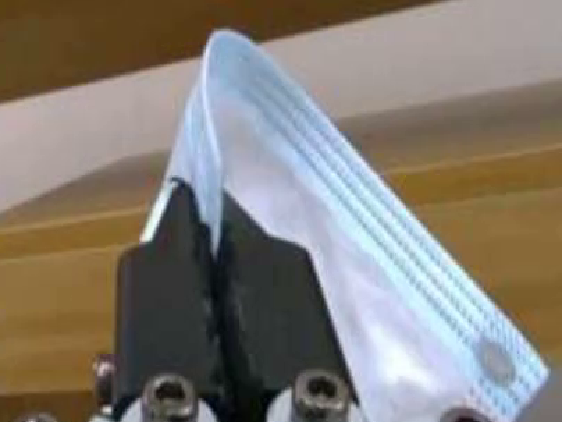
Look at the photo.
Question: is the camera less than 7 cm away from the spot at (x=178, y=238)
Write 1 for yes and 0 for no.
Answer: 0

Question: Is the spot at (x=436, y=78) or the spot at (x=78, y=364) the nearer one?
Answer: the spot at (x=78, y=364)

Question: Distance of the spot at (x=423, y=77) relative to the spot at (x=491, y=39) (cm)?
Answer: 9.2 cm

Question: Find the depth of the spot at (x=423, y=77). Use cm.
Answer: 101.5 cm

Question: Camera distance of the spot at (x=491, y=39) (cm)?
Answer: 99.8 cm

Question: How far away does the spot at (x=476, y=244) sit from the point where this was shot (cm)?
Answer: 40.4 cm

